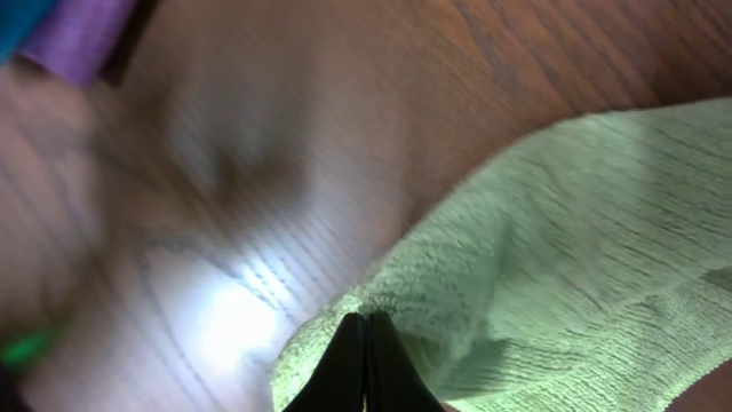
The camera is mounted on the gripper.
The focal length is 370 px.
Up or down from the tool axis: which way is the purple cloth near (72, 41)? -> Up
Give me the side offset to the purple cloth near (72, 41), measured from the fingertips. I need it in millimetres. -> Left by 163 millimetres
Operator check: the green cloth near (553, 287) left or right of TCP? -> Right
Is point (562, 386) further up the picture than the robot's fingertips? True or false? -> False
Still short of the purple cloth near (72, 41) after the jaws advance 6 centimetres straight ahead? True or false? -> True
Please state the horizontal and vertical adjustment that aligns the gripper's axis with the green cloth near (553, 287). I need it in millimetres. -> Right by 99 millimetres / down by 49 millimetres
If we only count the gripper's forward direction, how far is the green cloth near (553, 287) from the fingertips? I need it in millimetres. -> 87 millimetres
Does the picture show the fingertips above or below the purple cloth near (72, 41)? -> Below
